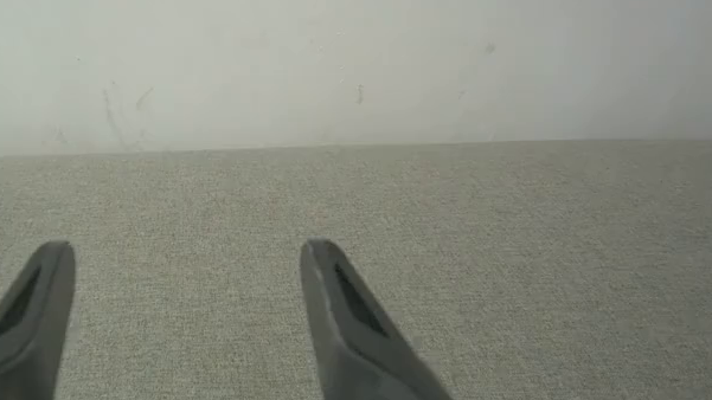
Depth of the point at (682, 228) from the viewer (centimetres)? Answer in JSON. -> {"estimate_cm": 42.4}
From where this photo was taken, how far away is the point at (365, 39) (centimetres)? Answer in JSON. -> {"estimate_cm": 59.7}
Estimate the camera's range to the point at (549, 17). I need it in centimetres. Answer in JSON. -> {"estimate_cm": 62.6}
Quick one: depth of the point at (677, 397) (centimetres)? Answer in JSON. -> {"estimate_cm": 30.1}
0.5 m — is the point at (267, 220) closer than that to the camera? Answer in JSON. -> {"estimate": true}
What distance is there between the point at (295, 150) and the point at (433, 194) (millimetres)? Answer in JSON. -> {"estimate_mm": 117}
